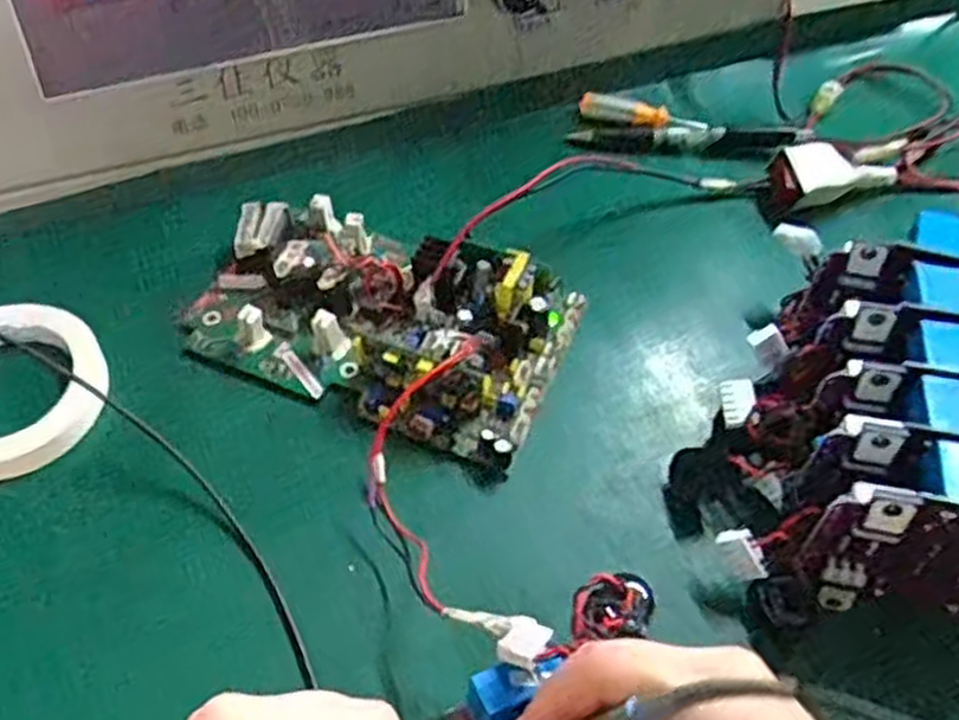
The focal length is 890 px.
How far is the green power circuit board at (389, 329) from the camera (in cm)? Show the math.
Edge pixels: (230, 247), (555, 375)
Real size ≈ 18.8 cm
Size in pixels = sqrt((555 - 230)^2 + (375 - 247)^2) = 349 px
Distance from the camera = focal length * real size / size in pixels = 890 * 18.8 / 349 = 47.9 cm
